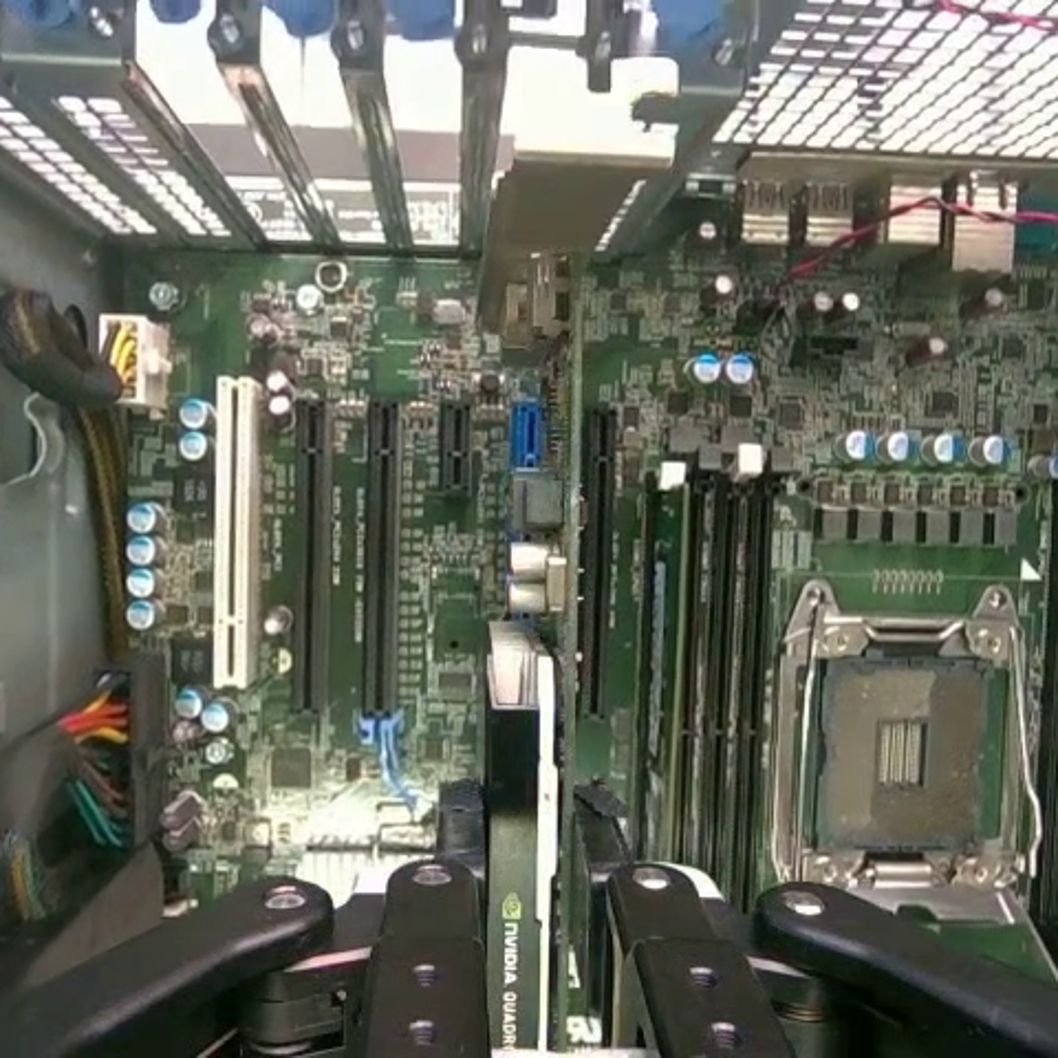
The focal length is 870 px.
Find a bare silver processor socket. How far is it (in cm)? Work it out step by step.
Location: (904, 748)
Edges: (905, 616), (905, 878)
Span in pixels = 878 - 616 = 262 px
Actual span ≈ 7.9 cm
Depth = focal length * actual span / span in pixels = 870 * 7.9 / 262 = 26.2 cm
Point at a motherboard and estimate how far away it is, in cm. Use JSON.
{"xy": [446, 331], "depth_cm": 25.2}
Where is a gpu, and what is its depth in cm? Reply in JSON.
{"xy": [519, 814], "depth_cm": 13.2}
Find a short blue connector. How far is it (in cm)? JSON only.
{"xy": [523, 433], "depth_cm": 24.9}
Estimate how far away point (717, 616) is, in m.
0.26
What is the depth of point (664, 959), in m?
0.09
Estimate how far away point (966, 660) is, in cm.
25.9
